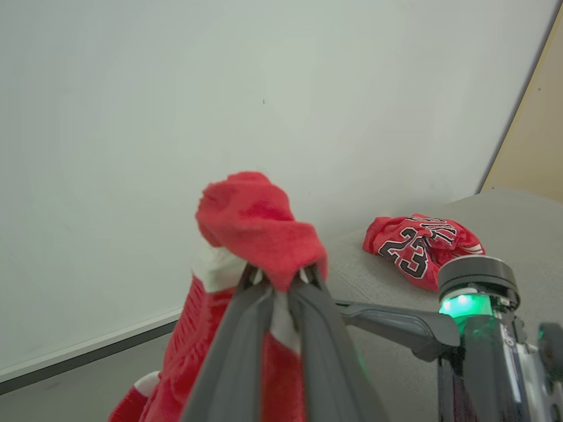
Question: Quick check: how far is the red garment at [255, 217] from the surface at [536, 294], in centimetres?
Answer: Best guess: 63.9 centimetres.

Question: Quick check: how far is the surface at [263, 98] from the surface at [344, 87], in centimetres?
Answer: Best guess: 24.7 centimetres.

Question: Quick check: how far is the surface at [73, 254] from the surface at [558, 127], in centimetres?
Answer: Best guess: 181.3 centimetres.

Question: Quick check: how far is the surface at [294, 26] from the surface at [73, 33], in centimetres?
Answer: Best guess: 41.2 centimetres.

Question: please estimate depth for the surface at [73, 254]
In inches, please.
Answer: Approximately 21.5 inches.

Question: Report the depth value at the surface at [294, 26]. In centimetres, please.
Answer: About 61.7 centimetres.

